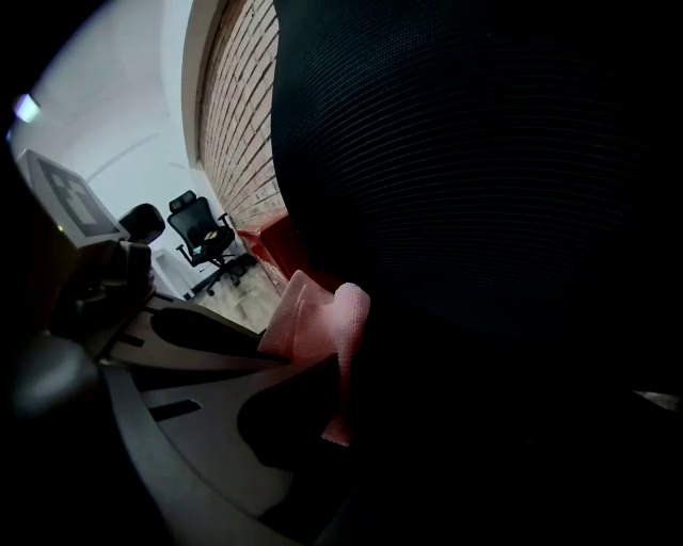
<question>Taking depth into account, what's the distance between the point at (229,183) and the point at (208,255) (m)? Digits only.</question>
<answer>0.798</answer>
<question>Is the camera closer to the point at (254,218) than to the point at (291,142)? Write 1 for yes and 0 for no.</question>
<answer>0</answer>
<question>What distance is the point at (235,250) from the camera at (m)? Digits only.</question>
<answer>1.940</answer>
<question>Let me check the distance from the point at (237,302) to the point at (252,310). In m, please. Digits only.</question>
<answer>0.313</answer>
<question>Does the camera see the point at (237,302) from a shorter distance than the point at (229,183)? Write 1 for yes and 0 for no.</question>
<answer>0</answer>
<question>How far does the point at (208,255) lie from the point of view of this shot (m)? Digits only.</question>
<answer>1.327</answer>
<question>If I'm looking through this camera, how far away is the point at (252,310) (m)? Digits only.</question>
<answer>1.064</answer>
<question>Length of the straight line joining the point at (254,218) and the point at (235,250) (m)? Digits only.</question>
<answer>1.320</answer>
